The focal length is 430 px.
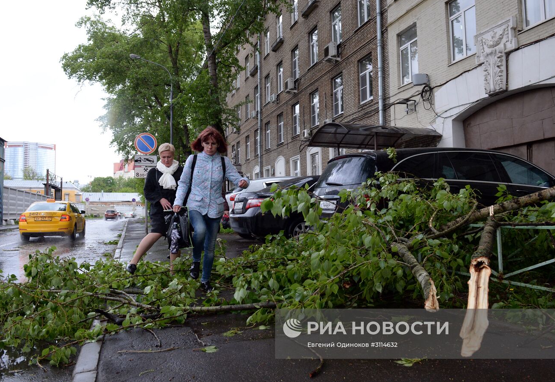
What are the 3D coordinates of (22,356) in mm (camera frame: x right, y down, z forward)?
(-2001, 1297, 3322)

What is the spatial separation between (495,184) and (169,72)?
22.0 metres

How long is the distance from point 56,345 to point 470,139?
39.3 feet

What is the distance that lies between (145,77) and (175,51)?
9.23 feet

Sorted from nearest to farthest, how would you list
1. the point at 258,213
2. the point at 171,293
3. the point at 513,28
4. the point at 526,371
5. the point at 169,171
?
the point at 526,371 → the point at 171,293 → the point at 169,171 → the point at 258,213 → the point at 513,28

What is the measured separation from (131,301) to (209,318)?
2.46 feet

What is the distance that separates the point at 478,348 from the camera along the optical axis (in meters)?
2.59

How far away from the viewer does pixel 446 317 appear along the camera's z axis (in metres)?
3.34

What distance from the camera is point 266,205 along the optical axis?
335 centimetres

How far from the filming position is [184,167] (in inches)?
199

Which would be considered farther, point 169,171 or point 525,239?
point 169,171

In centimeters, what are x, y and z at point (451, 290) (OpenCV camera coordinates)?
(145, 83, 354)

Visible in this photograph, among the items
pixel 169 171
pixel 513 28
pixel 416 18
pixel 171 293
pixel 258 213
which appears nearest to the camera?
pixel 171 293

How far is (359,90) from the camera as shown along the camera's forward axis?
17517mm

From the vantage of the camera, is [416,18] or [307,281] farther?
[416,18]

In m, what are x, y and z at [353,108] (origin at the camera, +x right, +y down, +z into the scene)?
(3.15, -3.43, 17.77)

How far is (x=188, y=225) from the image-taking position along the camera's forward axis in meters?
5.07

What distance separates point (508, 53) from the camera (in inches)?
418

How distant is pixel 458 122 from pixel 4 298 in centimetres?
1225

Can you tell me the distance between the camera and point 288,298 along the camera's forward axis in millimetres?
3559

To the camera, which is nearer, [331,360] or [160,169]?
[331,360]

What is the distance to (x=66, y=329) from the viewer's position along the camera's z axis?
3455 millimetres

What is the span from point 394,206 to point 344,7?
1672 cm
